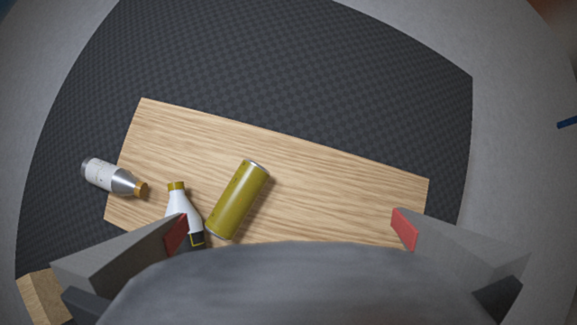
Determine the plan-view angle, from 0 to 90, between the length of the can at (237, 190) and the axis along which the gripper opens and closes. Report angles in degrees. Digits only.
58
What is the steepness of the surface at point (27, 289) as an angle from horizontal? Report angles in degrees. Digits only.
0
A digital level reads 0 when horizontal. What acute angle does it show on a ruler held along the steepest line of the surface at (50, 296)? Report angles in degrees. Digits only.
90
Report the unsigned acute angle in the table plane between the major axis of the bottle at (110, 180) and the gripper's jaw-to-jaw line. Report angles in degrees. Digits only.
15
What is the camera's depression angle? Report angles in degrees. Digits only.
79
